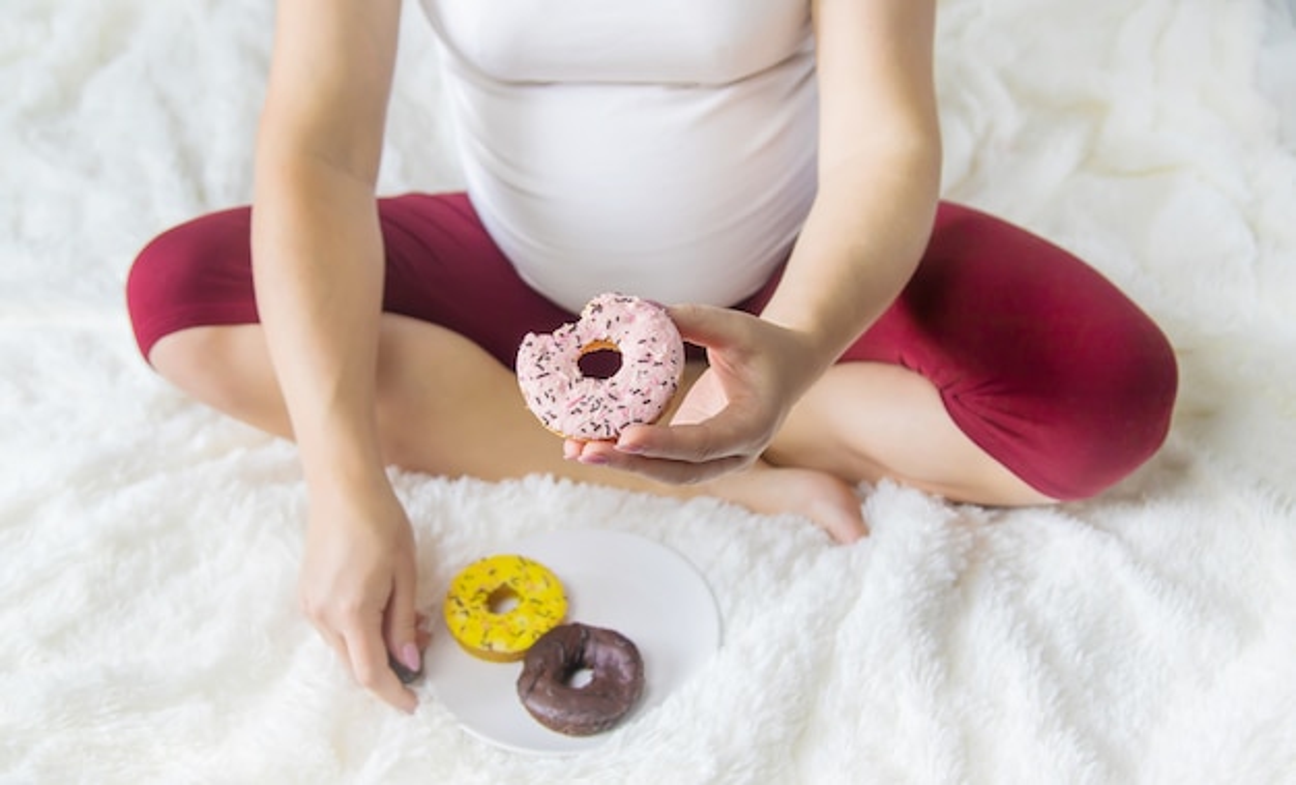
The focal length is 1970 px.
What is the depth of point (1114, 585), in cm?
134.8
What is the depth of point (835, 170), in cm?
128.5
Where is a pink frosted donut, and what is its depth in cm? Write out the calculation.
Position in the image: (613, 392)
Edge pixels: (526, 404), (678, 334)
Apparent size = √((678 - 526)² + (404 - 334)²) = 167 px
Actual size ≈ 9.2 cm
Distance = focal length · actual size / apparent size = 1970 · 9.2 / 167 = 108.5 cm
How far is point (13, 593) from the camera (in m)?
1.347
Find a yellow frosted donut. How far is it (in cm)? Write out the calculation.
Position in the image: (504, 605)
Edge pixels: (446, 624), (562, 587)
Apparent size = √((562 - 446)² + (624 - 587)²) = 122 px
Actual size ≈ 8.2 cm
Distance = focal length · actual size / apparent size = 1970 · 8.2 / 122 = 132.4 cm
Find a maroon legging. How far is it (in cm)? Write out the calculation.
Position in the image: (947, 328)
Edge pixels: (143, 253), (1170, 369)
Apparent size = √((1170 - 143)² + (369 - 253)²) = 1034 px
Actual size ≈ 72.2 cm
Distance = focal length · actual size / apparent size = 1970 · 72.2 / 1034 = 137.6 cm
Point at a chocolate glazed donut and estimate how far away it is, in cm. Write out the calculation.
Position in the image: (588, 696)
Edge pixels: (518, 690), (642, 667)
Apparent size = √((642 - 518)² + (690 - 667)²) = 126 px
Actual size ≈ 8.2 cm
Distance = focal length · actual size / apparent size = 1970 · 8.2 / 126 = 128.2 cm
